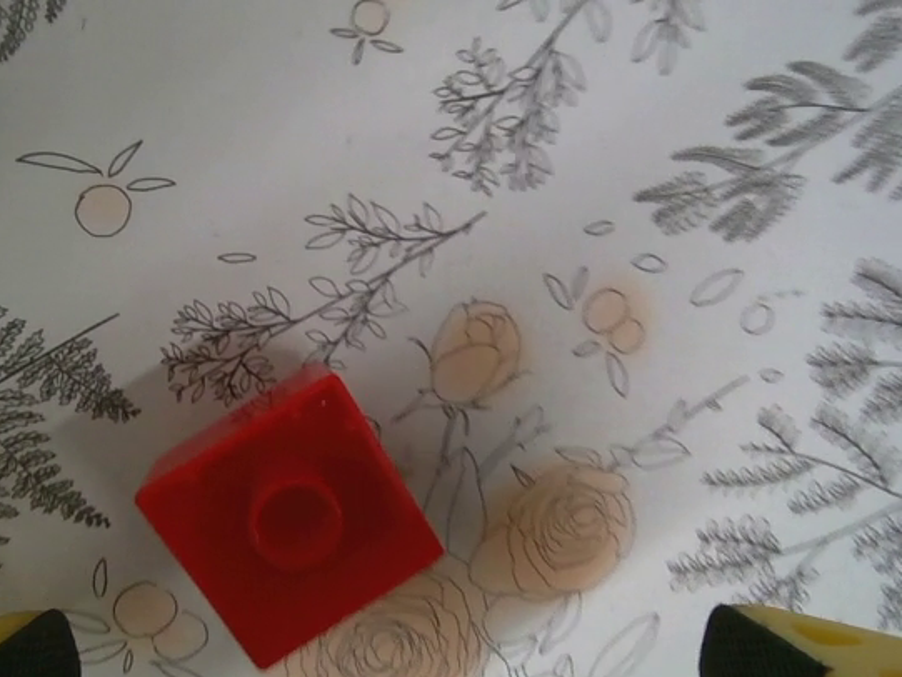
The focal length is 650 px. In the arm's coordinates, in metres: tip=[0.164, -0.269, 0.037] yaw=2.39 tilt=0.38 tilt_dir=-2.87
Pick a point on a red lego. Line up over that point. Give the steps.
Red lego: pixel (285, 509)
Where the gripper would land: (358, 574)
Offset right in the picture ≈ -0.014 m
Offset up in the picture ≈ 0.020 m
Picture right, in the arm's axes = (cos(yaw), sin(yaw)) = (cos(2.39), sin(2.39)) = (-0.731, 0.683)
Picture up, in the arm's axes = (-sin(yaw), cos(yaw)) = (-0.683, -0.731)
Move = offset right * picture right + offset up * picture up = -0.014 * (-0.731, 0.683) + 0.020 * (-0.683, -0.731) = (-0.003, -0.024) m
Target = tip + move = (0.164, -0.269) + (-0.003, -0.024) = (0.161, -0.293) m
Distance to move = sqrt((-0.003)^2 + (-0.024)^2) = 0.024 m
Lined up before moving (within 0.02 m)? 0.024 >= 0.02, so no
